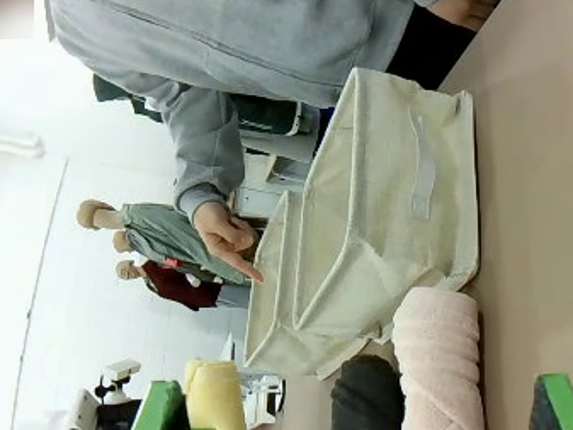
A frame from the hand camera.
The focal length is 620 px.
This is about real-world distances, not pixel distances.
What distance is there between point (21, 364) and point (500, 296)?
A string stretched from point (21, 364) to point (500, 296) would measure 4606 millimeters.
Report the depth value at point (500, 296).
In camera coordinates, point (500, 296) has a depth of 512 millimeters.
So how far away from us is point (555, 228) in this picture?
The estimated depth of point (555, 228) from the camera is 447 millimeters.
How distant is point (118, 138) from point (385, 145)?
A string stretched from point (385, 145) to point (118, 138) would measure 4460 millimeters.
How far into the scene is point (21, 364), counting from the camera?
As far as I can tell, point (21, 364) is 4387 millimeters from the camera.
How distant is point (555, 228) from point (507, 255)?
Point (555, 228) lies at a distance from point (507, 255) of about 71 millimeters.
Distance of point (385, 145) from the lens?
In camera coordinates, point (385, 145) has a depth of 578 millimeters.
